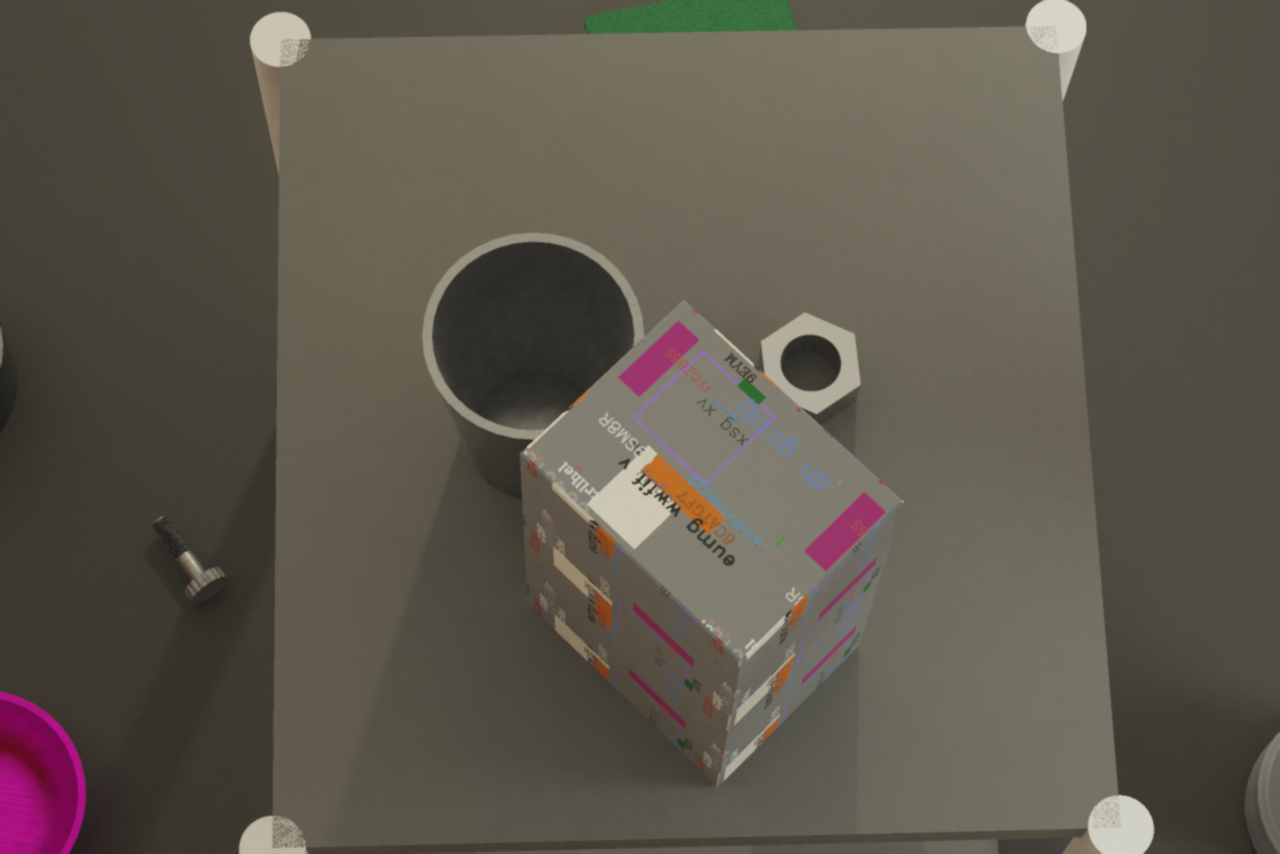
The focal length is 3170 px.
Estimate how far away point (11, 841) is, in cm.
134.3
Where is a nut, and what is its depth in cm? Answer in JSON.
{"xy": [824, 345], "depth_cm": 108.9}
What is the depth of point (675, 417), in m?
0.92
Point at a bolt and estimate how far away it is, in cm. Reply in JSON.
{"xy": [190, 564], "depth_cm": 137.6}
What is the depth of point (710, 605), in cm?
90.6
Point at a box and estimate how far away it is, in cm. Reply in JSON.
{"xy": [702, 540], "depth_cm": 91.2}
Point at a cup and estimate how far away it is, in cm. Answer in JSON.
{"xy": [523, 342], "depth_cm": 107.0}
